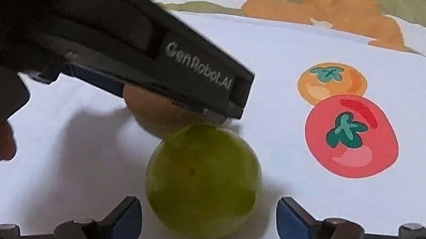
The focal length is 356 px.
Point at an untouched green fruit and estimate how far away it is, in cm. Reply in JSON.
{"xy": [202, 179], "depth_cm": 14.0}
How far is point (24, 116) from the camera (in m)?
0.252
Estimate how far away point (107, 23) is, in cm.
8.5
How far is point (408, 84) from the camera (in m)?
0.223
